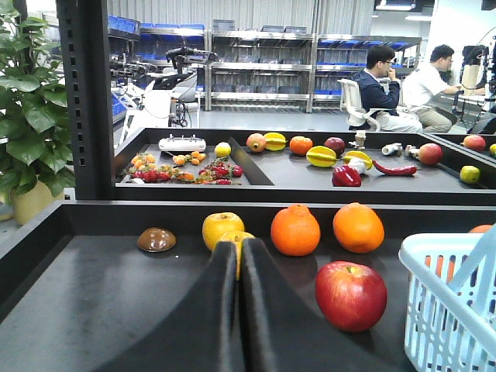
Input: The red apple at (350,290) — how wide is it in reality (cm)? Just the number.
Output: 9.6
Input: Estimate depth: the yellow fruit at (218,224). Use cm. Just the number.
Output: 72.8
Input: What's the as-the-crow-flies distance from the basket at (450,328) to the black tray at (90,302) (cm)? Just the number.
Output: 48.1
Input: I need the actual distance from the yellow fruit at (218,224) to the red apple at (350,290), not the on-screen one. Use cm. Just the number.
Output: 29.0
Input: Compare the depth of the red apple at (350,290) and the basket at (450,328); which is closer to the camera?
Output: basket
